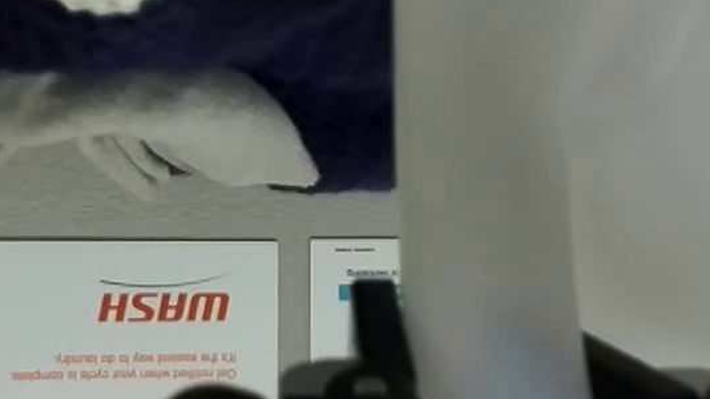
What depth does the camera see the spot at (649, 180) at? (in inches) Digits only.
7.3
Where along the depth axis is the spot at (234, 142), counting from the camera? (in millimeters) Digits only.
363
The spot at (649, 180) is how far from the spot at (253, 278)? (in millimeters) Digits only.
661
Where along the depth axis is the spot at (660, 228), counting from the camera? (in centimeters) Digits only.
18.7
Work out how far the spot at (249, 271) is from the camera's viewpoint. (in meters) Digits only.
0.829
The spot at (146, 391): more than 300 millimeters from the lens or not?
Yes.
